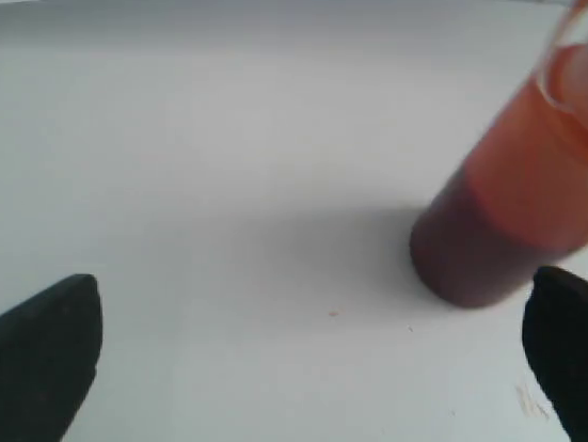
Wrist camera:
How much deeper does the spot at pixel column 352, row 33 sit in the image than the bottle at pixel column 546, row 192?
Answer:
The spot at pixel column 352, row 33 is farther by 20.9 cm.
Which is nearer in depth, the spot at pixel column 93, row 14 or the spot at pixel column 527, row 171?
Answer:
Should be the spot at pixel column 527, row 171.
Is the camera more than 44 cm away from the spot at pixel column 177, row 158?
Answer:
no
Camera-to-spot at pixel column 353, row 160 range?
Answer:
It's 34.8 cm away.
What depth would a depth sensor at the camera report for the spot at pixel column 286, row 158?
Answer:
Roughly 34.2 cm.
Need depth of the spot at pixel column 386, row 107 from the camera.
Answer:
Roughly 37.4 cm from the viewpoint.
